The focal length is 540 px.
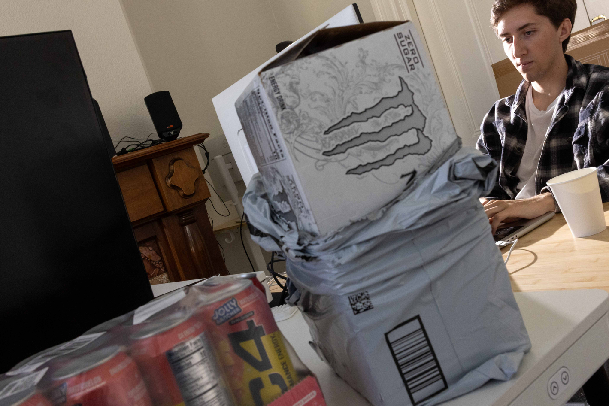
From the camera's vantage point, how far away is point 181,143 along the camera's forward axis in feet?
7.47

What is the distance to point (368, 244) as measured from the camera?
47 cm

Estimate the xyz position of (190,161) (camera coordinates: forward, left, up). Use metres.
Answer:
(2.34, 0.48, 0.18)

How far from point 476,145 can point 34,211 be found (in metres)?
1.99

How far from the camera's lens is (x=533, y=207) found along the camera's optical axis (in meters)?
1.21

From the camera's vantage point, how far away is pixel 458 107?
2.75 metres

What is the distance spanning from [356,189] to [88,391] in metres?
0.26

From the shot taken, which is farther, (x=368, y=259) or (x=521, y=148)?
(x=521, y=148)

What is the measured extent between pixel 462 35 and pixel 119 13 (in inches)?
64.4

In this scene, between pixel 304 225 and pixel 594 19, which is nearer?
pixel 304 225

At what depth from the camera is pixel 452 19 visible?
2.69 meters

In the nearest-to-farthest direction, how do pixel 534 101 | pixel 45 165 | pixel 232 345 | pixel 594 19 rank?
1. pixel 232 345
2. pixel 45 165
3. pixel 534 101
4. pixel 594 19

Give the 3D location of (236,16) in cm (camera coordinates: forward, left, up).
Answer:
(330, 41, 113)

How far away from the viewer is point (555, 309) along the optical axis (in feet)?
2.01

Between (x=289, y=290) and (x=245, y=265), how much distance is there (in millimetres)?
2433

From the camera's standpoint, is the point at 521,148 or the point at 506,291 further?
the point at 521,148

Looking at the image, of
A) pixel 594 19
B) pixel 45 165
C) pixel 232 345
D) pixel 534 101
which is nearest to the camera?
pixel 232 345

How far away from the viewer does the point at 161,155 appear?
2242 millimetres

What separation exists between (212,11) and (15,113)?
8.82 ft

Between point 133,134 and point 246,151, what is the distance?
1554 millimetres

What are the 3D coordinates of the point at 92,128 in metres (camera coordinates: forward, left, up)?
(0.78, 0.30, 0.10)

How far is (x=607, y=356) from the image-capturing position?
594 mm

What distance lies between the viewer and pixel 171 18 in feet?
10.0
